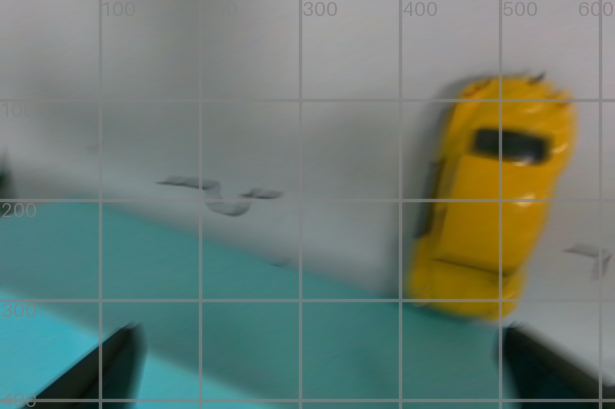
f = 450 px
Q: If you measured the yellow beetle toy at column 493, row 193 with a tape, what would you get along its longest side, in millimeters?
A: Approx. 100mm.
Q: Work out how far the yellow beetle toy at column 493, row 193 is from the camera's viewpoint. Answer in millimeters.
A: Approx. 168mm.
